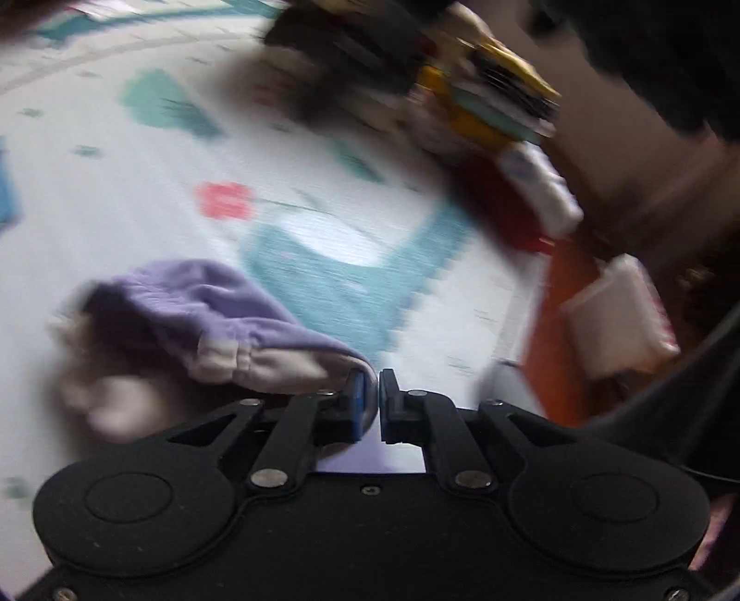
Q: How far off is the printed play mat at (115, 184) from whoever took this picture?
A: about 0.250 m
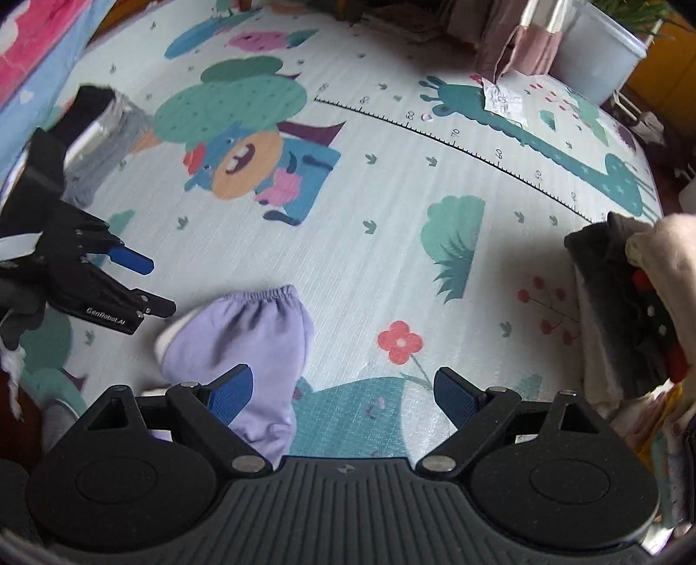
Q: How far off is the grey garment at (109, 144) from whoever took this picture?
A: about 0.452 m
